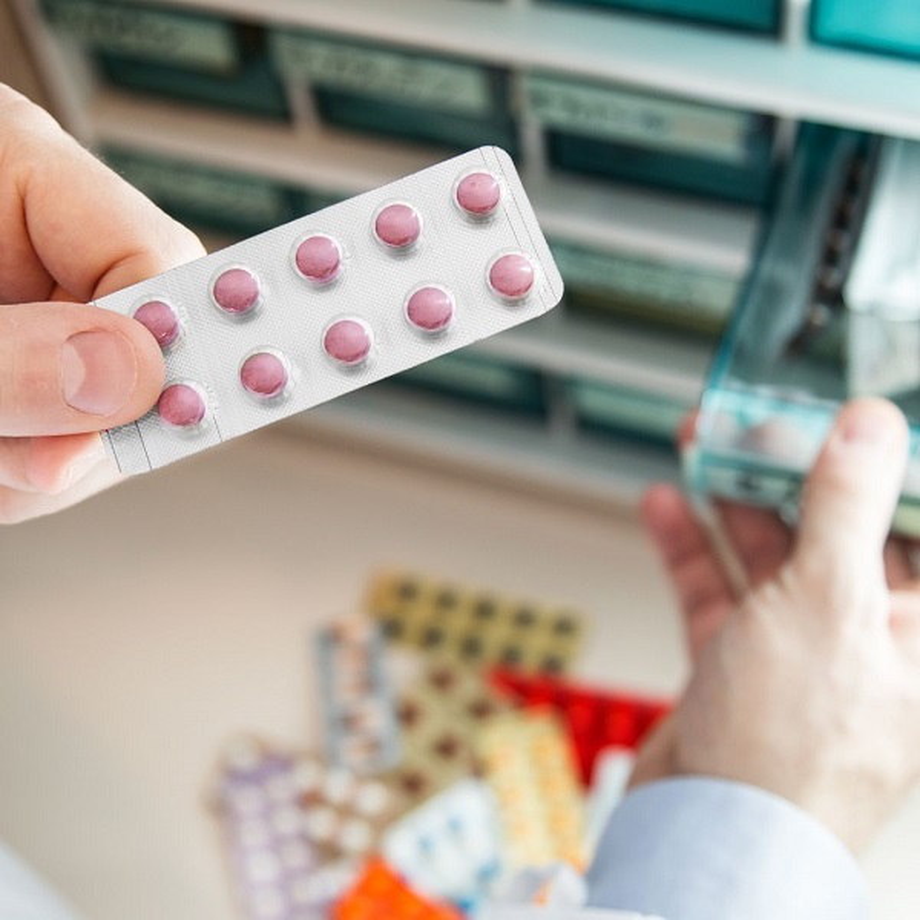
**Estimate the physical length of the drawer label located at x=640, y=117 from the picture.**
8.0 cm

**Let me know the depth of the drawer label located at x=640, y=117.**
75.8 cm

